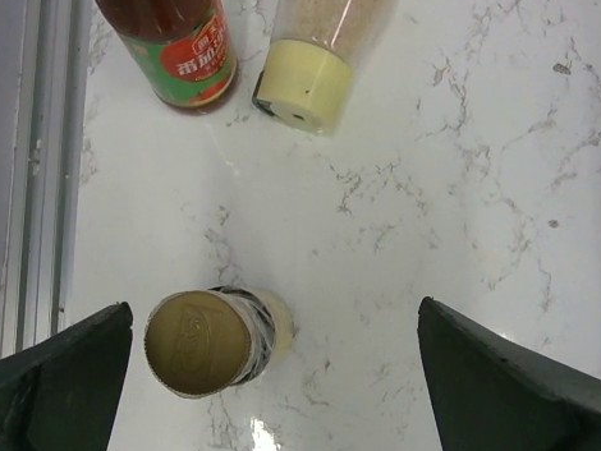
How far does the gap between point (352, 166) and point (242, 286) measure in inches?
3.75

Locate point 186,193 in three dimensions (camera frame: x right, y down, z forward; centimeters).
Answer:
(-6.8, -1.9, 29.7)

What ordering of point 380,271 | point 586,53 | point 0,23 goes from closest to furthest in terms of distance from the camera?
point 380,271, point 586,53, point 0,23

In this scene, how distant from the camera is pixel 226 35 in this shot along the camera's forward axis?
0.861 ft

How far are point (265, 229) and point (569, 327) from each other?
0.179 metres

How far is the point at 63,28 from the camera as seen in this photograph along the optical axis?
34.9 cm

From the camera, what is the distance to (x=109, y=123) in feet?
1.004

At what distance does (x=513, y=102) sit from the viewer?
1.000 ft

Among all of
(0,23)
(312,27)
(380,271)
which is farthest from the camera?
(0,23)

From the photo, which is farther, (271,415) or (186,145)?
(186,145)

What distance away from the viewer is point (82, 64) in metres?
0.327

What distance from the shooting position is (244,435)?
0.272m

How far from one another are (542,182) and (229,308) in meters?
0.231

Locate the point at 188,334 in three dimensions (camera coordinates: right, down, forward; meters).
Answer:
(-0.030, 0.029, 0.132)

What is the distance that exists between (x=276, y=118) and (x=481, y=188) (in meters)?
0.127

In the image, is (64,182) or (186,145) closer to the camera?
(186,145)

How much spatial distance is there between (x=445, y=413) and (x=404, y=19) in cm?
26.0

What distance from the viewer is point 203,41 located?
0.783 ft

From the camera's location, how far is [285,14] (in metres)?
0.270

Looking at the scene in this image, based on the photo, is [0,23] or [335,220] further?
[0,23]

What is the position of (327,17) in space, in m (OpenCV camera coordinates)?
(0.014, -0.108, 0.267)

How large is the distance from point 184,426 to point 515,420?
227 mm

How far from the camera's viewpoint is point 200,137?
0.996 feet
